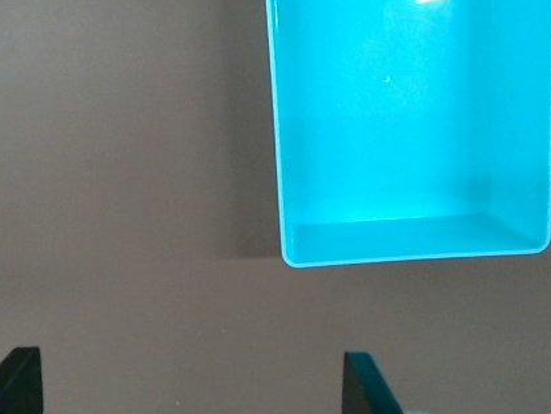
Operator: Would the spot at 88,209 be more than 24 cm from the camera in this shot? Return a boolean.
Robot: true
Operator: Now find how far the bin seen at 407,93 is from the spot at 453,366. No need to be exact.
Robot: approximately 32 cm
Operator: Give me the depth of the bin seen at 407,93. No need to be exact.
Robot: approximately 54 cm
Operator: Give me the range from the camera to the spot at 288,196. No need to be exact.
Robot: approximately 57 cm
Operator: Seen from the camera, which is farther off, the spot at 446,241 or the spot at 453,366?
Robot: the spot at 453,366
